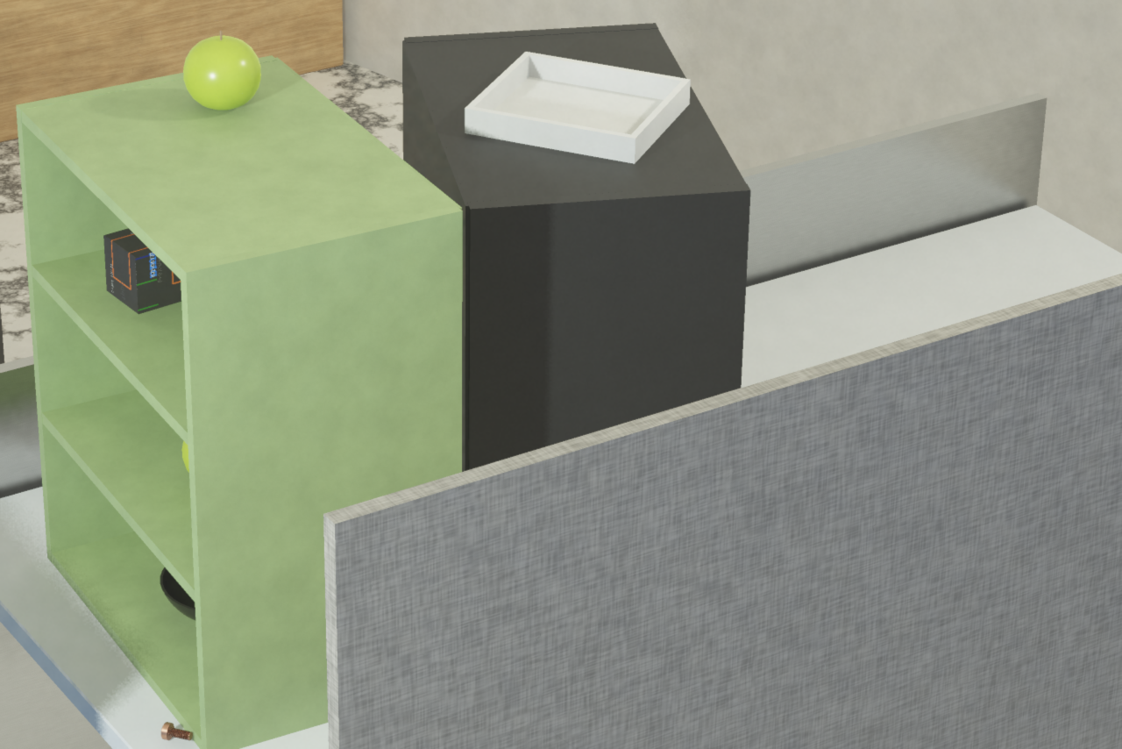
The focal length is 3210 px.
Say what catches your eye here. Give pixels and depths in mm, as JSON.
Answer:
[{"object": "tray", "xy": [578, 107], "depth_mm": 3598}]

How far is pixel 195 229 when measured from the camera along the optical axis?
3198mm

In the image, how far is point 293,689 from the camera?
3.401m

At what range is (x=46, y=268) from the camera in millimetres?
3529

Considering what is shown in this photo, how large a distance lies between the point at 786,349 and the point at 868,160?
354mm

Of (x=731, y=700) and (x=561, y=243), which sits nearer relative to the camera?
(x=731, y=700)

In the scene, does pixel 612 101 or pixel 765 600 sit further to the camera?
pixel 612 101

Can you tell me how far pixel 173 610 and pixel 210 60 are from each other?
2.075 ft

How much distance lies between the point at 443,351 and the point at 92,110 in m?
0.484

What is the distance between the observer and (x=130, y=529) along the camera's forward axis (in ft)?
12.314

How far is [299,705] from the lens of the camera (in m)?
3.414

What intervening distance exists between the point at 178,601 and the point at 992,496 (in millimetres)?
941

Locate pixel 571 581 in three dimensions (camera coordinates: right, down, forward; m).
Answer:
(0.010, 0.191, 2.974)

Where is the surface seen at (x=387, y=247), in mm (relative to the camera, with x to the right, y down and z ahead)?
(-173, -127, 3218)

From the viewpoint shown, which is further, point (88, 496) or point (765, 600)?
point (88, 496)

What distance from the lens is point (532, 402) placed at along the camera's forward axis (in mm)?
3490

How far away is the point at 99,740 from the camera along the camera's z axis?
4.099 meters

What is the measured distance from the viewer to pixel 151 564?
369.4 cm
